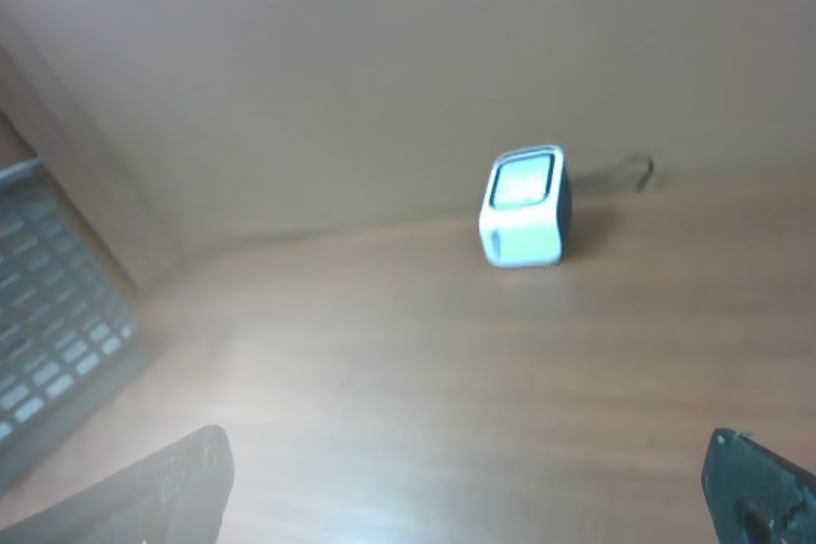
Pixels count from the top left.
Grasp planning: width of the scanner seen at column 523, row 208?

3.8 in.

